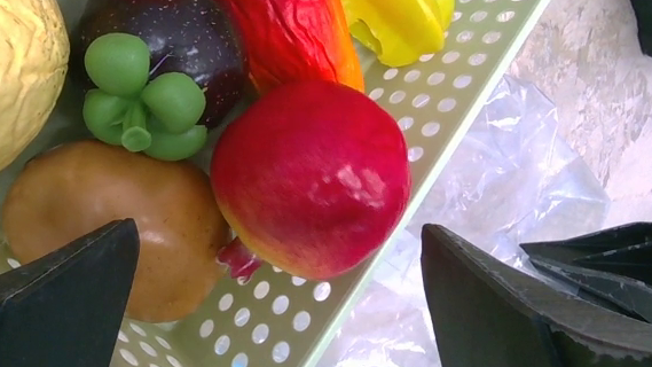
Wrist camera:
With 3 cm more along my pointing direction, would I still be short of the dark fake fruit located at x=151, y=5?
yes
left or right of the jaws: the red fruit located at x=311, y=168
right
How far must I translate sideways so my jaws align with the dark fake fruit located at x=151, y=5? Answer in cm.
left by 4.1
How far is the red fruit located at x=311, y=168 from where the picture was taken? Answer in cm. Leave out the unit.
16.4
